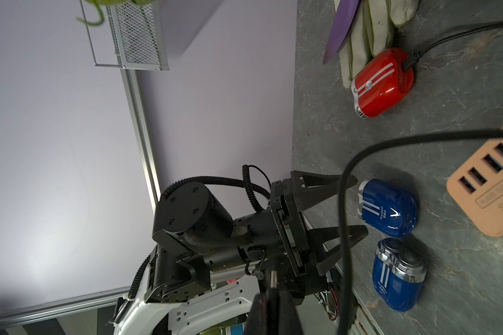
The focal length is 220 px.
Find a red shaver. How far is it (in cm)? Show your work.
Position in the image: (381, 85)
Opposite edges: (366, 65), (398, 102)
Size in pixels = √((398 - 366)² + (102 - 65)²) = 49 px
Actual size ≈ 5.3 cm
Depth = focal length × actual size / size in pixels = 220 × 5.3 / 49 = 23.8 cm
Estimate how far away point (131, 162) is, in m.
0.586
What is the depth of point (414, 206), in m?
0.238
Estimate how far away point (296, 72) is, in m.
0.532
